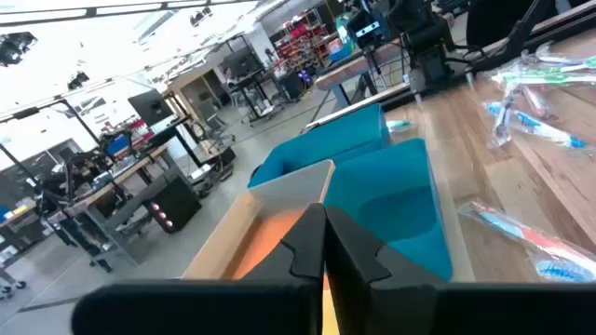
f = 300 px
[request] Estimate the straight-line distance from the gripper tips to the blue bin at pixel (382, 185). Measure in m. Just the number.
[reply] 0.329
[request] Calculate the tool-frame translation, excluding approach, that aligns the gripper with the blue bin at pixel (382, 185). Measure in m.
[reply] 0.103 right, 0.109 down
